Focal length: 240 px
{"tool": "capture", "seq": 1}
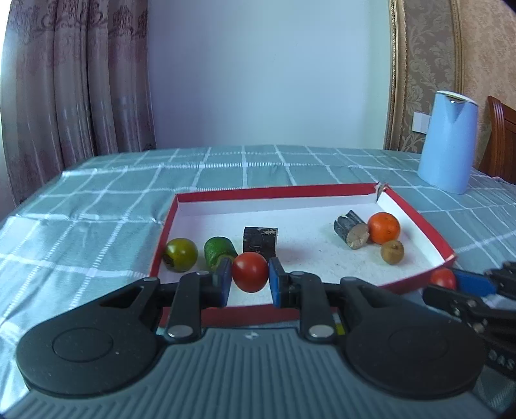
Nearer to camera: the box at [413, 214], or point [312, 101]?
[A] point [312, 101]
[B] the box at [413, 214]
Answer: B
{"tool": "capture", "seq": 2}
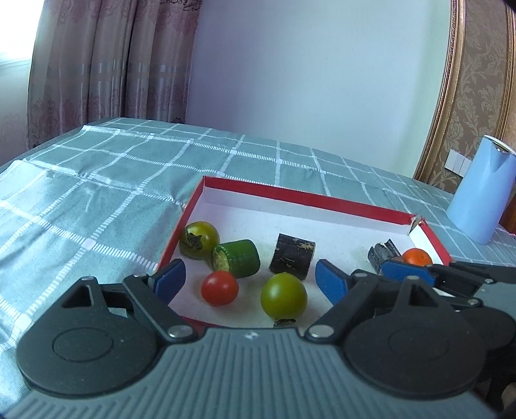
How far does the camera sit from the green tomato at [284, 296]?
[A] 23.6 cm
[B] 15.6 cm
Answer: B
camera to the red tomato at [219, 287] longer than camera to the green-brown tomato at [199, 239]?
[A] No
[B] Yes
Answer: A
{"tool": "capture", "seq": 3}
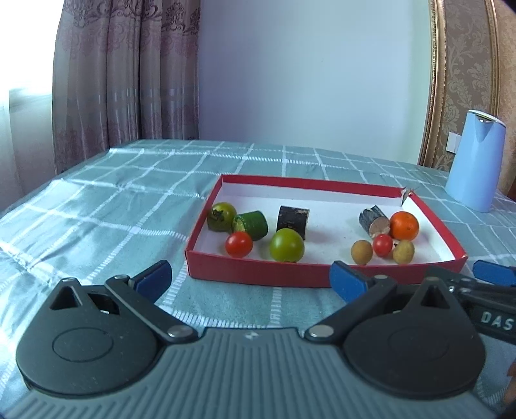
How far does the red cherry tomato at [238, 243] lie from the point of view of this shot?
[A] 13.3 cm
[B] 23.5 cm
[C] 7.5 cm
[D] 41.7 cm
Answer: B
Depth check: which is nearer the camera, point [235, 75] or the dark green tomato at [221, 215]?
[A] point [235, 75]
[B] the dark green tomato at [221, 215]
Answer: B
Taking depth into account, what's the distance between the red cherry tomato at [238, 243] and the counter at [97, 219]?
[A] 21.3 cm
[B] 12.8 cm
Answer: A
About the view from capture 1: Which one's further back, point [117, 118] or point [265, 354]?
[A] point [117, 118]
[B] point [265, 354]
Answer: A
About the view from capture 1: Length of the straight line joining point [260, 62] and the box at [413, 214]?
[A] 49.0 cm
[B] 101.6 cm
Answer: B
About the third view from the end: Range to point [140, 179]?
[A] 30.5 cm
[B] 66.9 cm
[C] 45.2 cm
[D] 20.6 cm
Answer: C
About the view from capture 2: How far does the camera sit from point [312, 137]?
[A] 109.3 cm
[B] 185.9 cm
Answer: A
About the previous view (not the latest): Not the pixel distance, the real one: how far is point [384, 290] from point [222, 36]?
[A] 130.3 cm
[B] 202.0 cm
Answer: A
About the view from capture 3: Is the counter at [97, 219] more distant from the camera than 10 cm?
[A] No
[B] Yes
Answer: B
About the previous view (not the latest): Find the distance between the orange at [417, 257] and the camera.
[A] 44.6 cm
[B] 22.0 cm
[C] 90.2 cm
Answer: B
